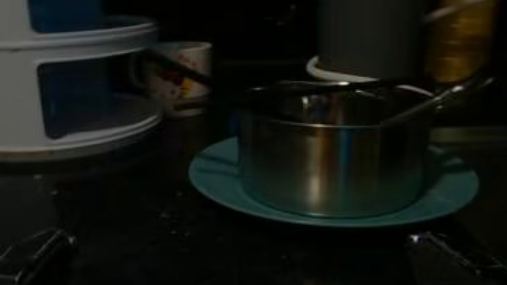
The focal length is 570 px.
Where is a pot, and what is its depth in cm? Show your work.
Pixel: (317, 157)
Edges: (240, 152), (426, 152)
Size in the image = 426 - 240 = 186 px
True size ≈ 13.2 cm
Distance from the camera = focal length · true size / size in the image = 570 · 13.2 / 186 = 40.5 cm
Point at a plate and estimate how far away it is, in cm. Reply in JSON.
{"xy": [450, 192], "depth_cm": 39.6}
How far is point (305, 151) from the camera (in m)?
0.382
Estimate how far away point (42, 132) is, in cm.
52.1
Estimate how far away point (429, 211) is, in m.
0.372
